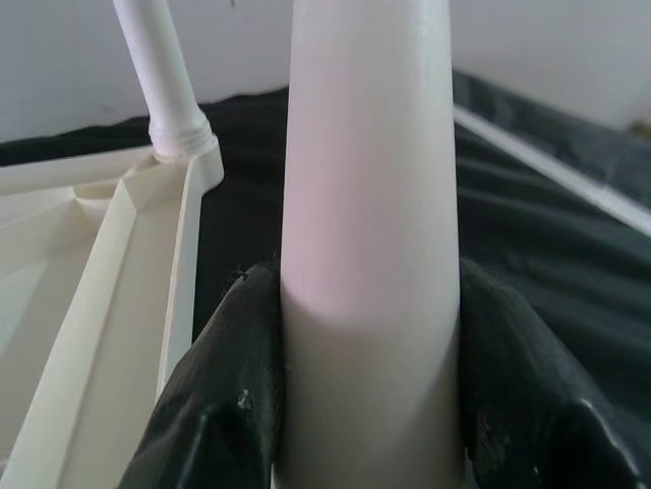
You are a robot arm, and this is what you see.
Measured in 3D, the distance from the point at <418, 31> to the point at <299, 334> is 57 mm.
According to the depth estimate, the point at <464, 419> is 69 mm from the camera.
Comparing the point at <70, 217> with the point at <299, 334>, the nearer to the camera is the point at <299, 334>.
